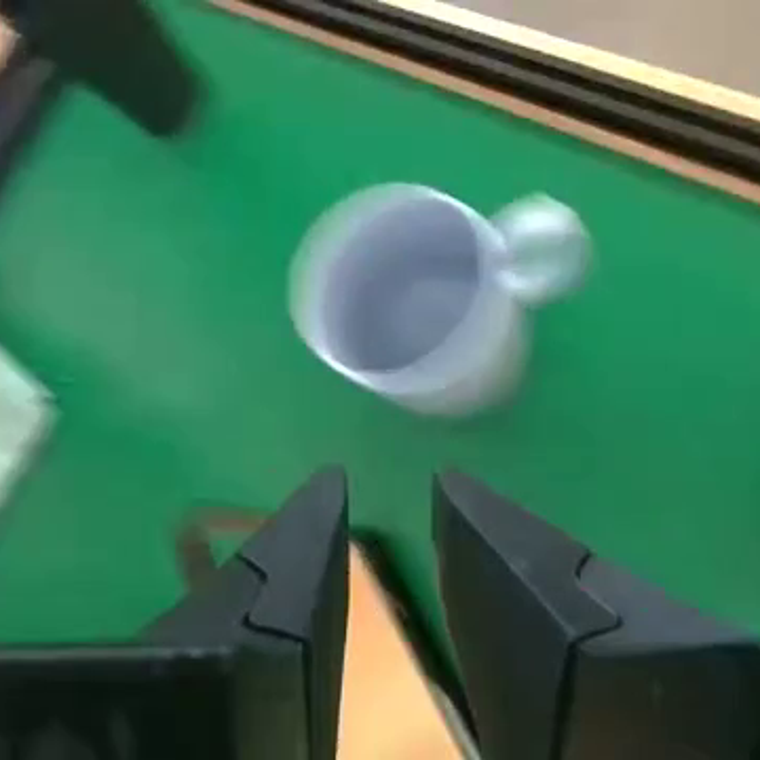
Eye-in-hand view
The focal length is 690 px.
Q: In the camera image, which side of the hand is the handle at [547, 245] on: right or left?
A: right
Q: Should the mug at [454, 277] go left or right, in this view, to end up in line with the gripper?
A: left
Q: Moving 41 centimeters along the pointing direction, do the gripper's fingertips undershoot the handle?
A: No
